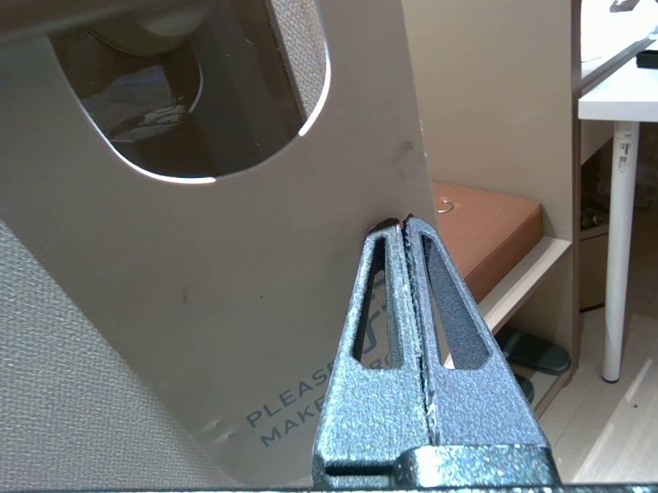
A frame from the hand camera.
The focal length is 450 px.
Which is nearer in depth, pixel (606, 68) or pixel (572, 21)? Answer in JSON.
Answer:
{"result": "pixel (572, 21)"}
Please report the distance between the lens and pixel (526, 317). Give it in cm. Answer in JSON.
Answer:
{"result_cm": 108.6}
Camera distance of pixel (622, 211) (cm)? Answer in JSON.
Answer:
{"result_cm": 78.6}
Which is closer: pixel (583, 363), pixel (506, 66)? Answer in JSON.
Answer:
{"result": "pixel (506, 66)"}
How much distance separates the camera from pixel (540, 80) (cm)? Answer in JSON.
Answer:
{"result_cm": 72.9}
